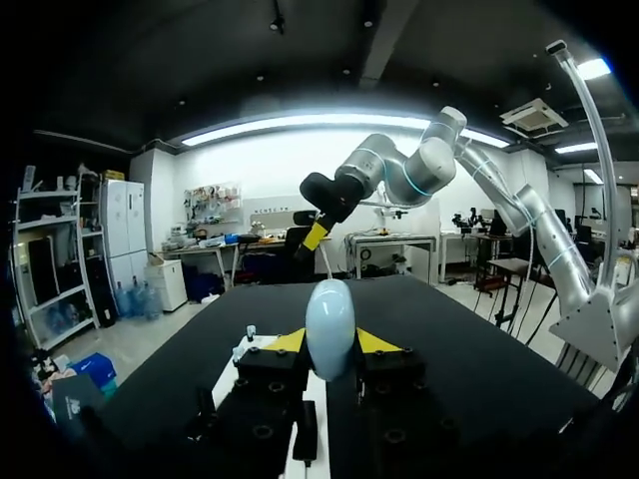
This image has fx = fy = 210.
Compared with the surface at 268,93, is the case seen at 330,328 closer to the camera? Reply YES or NO.
Answer:
YES
Which one is closer to the lens, the surface at 229,169 or the surface at 401,88, in this image?
Answer:
The surface at 401,88
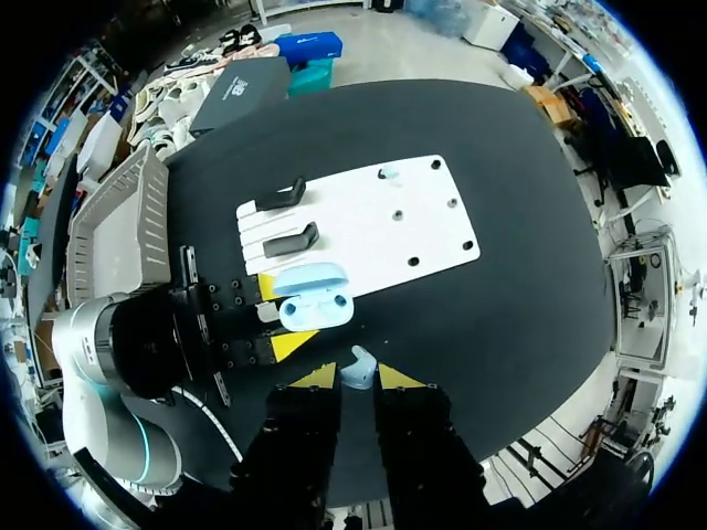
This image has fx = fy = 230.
Compared with the surface at 304,346, is the open blue case seen at 315,301 closer to the camera? Reply YES or NO.
Answer:
YES
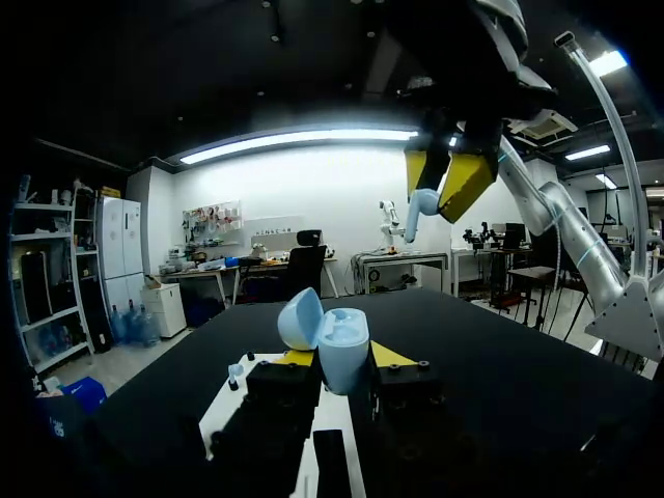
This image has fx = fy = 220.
Compared with the light blue earbud case seen at 341,352, is the surface at 528,317 closer to the camera? Reply YES or NO.
Answer:
NO
